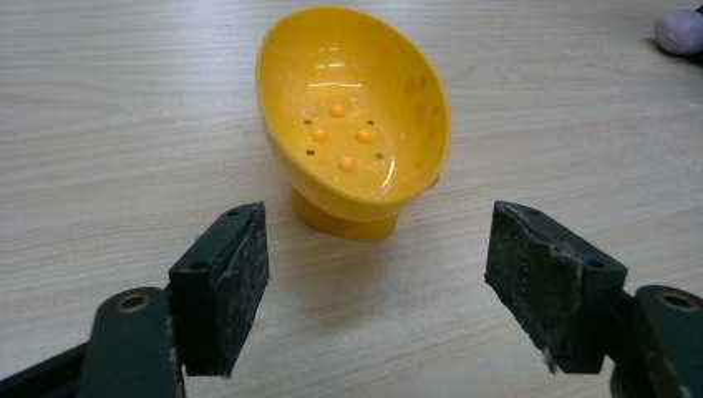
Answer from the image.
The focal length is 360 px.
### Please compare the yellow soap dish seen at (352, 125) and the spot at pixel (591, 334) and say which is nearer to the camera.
spot at pixel (591, 334)

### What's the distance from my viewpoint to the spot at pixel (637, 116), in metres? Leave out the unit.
0.278

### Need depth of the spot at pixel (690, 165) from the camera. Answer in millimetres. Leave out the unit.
249

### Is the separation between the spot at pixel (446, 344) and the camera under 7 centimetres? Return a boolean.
false

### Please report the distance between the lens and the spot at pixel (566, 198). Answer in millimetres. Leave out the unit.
208

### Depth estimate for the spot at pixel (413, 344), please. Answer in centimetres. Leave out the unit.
14.1

